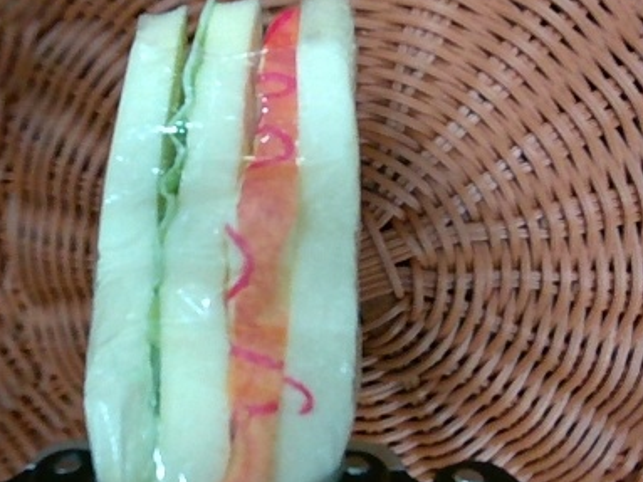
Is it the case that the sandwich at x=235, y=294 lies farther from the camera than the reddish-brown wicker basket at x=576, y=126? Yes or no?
No.
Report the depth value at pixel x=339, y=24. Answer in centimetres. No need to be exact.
Estimated at 14 cm.
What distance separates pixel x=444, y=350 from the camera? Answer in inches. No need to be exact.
I'd say 8 in.
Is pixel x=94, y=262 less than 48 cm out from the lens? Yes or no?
Yes.
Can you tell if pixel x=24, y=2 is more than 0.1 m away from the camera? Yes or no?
Yes.
